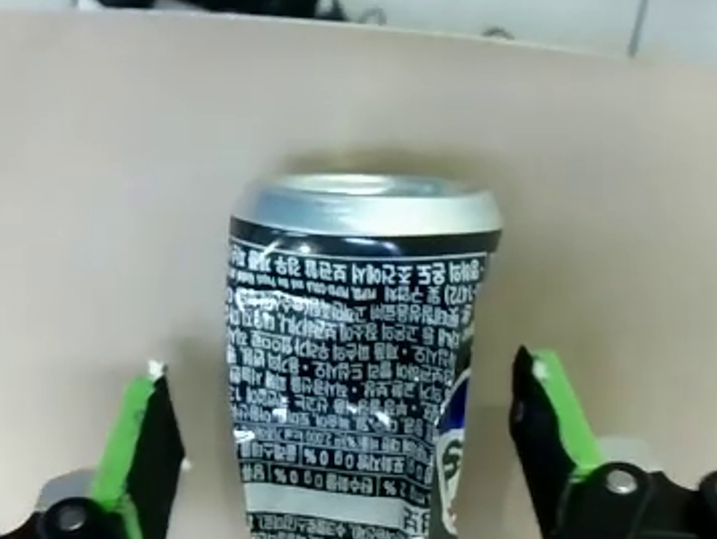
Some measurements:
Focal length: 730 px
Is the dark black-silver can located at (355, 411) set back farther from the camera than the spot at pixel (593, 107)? no
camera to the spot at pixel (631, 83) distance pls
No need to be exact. 15 centimetres
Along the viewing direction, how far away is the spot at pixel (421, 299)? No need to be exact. 12 centimetres
